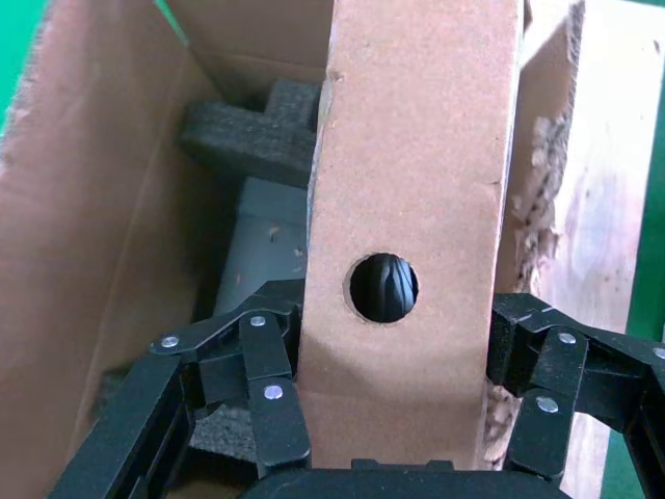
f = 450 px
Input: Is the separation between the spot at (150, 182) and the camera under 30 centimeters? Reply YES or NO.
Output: NO.
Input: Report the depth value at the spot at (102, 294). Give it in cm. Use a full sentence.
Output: From the viewpoint of this photo, the spot at (102, 294) is 36.0 centimeters away.
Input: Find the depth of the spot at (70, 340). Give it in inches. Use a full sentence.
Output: Measured from the camera, the spot at (70, 340) is 13.2 inches away.
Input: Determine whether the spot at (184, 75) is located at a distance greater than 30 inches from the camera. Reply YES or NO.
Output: NO.
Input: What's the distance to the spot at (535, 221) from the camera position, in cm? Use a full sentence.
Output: The spot at (535, 221) appears at a camera distance of 25.7 centimeters.
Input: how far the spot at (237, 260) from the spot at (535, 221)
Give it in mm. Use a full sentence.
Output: As the crow flies, the spot at (237, 260) to the spot at (535, 221) is 308 millimeters.
